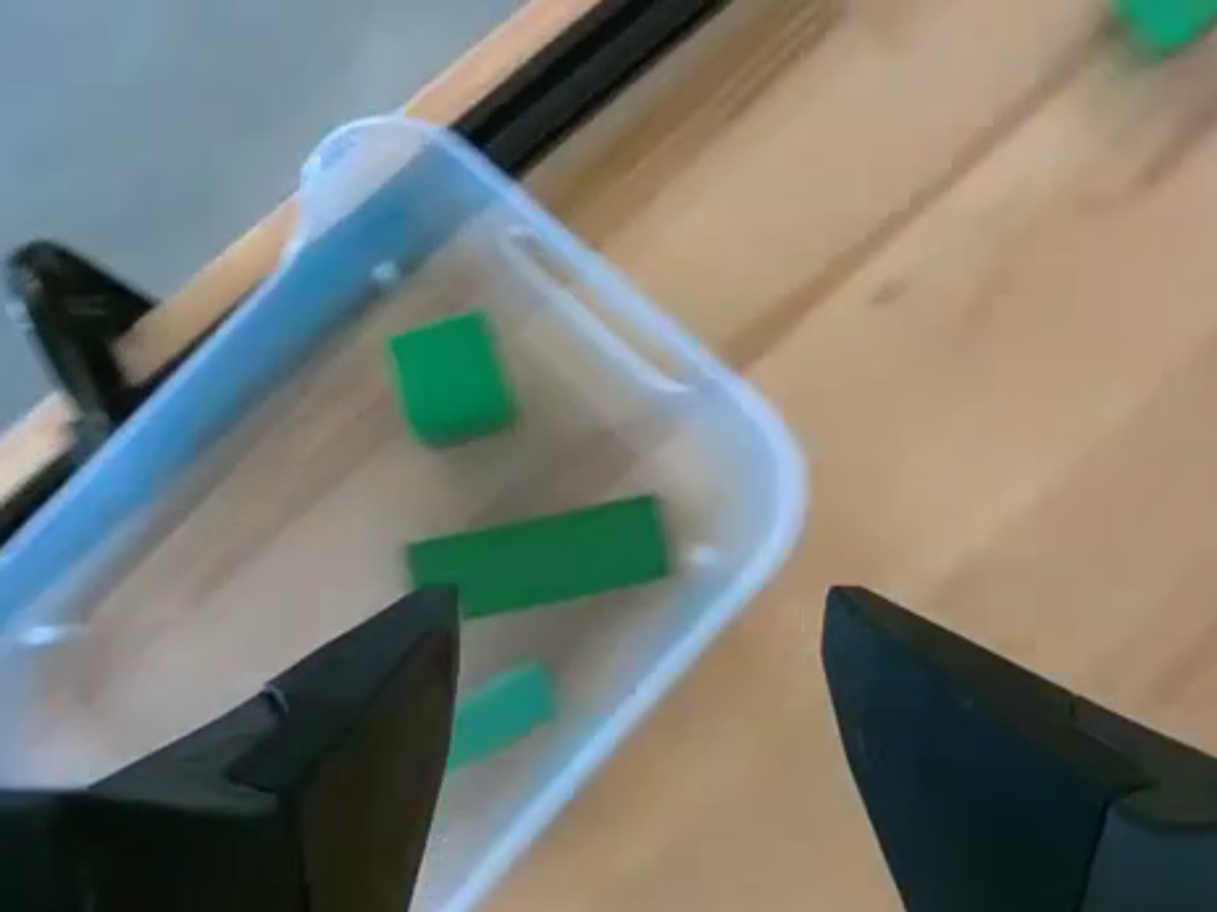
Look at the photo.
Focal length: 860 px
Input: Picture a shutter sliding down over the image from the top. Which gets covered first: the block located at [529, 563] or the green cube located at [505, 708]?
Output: the block
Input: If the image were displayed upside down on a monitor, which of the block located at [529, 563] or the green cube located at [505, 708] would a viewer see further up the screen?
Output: the green cube
